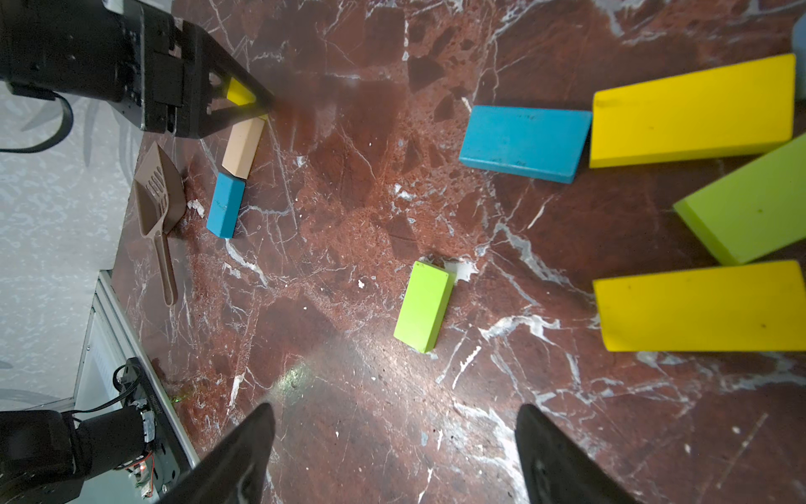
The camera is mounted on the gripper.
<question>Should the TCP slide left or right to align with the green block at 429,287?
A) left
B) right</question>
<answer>B</answer>
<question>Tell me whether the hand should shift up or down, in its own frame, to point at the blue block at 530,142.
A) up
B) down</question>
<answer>A</answer>
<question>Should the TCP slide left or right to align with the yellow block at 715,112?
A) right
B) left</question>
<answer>A</answer>
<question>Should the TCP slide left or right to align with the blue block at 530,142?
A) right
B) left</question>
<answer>A</answer>
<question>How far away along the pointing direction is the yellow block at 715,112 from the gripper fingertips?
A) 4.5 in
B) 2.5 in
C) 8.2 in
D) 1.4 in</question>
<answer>B</answer>
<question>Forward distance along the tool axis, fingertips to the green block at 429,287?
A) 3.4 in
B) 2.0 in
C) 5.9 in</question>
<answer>A</answer>
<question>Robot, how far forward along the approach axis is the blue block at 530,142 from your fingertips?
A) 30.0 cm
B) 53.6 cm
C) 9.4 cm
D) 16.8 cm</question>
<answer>C</answer>
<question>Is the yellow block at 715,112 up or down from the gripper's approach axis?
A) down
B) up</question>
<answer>B</answer>
